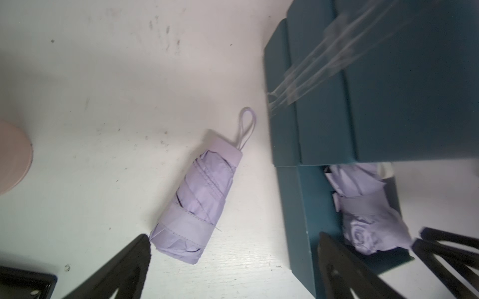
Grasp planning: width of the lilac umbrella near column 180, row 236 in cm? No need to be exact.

Just about 6 cm.

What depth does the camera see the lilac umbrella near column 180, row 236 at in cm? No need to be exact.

21 cm.

